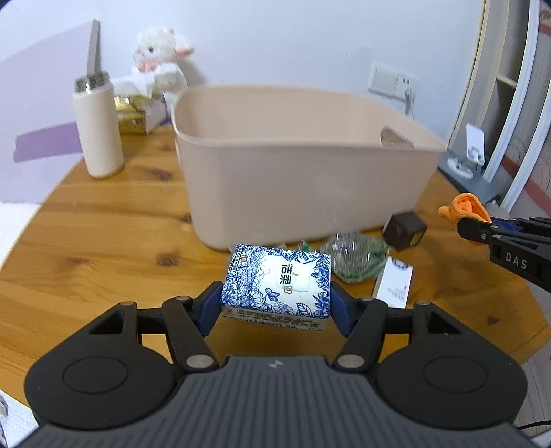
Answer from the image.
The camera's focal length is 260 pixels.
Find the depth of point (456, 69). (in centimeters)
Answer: 59.1 cm, roughly.
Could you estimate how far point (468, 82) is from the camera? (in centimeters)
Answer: It's 61.9 cm away.
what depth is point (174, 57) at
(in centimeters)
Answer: About 46.7 cm from the camera.
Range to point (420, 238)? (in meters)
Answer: It's 0.281 m away.
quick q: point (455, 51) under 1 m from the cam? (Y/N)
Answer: Y
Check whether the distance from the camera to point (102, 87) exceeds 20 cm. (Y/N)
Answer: Y
